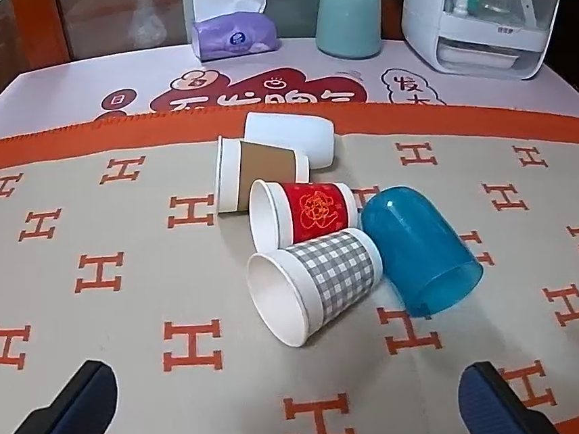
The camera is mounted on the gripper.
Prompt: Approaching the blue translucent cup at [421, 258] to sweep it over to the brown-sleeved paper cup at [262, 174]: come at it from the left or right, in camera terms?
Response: right

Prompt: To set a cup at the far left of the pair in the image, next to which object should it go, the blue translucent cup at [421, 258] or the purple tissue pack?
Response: the purple tissue pack

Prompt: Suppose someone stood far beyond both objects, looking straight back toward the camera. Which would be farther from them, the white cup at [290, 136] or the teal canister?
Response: the white cup

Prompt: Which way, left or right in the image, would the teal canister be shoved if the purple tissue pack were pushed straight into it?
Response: right

